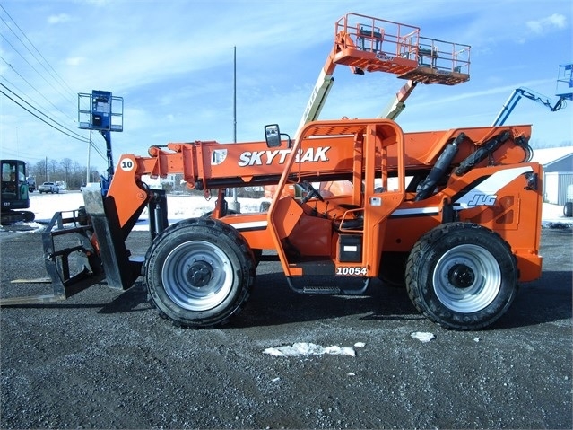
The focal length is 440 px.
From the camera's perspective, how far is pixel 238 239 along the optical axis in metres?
4.82

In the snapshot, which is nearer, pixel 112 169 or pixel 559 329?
pixel 559 329

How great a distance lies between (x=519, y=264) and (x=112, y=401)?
4.60 m

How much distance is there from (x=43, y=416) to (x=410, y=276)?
356 cm

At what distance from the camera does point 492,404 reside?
10.6 feet

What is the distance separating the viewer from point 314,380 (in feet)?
11.7

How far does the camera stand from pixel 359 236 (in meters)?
5.11

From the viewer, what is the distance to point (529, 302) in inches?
230

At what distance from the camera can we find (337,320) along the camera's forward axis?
5.07m

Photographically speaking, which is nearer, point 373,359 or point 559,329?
point 373,359

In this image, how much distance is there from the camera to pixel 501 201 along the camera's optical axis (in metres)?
5.39

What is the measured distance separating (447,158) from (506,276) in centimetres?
152

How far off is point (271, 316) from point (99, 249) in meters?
2.26

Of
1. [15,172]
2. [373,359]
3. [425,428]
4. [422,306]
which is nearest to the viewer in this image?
[425,428]

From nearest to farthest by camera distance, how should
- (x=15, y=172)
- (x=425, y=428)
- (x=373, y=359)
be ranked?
1. (x=425, y=428)
2. (x=373, y=359)
3. (x=15, y=172)

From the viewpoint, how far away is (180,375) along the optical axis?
366 cm

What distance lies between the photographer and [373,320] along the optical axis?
5.10 m

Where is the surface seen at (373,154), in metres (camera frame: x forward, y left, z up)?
(4.96, -0.98, 0.68)

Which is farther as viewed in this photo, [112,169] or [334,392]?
[112,169]

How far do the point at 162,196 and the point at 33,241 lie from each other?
875 centimetres

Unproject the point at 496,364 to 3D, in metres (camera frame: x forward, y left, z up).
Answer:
(3.88, -1.85, -1.32)

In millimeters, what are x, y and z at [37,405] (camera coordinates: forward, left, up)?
(3176, 1794, -1368)

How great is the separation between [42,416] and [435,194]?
4.54 metres
